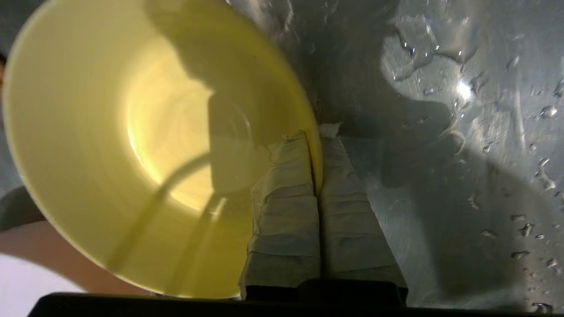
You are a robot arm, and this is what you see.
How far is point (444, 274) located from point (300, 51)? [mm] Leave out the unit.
154
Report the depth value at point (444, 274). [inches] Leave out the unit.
7
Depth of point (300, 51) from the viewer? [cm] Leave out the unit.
14
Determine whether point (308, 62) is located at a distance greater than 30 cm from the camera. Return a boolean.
false
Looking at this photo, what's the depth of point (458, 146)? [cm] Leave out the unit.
14
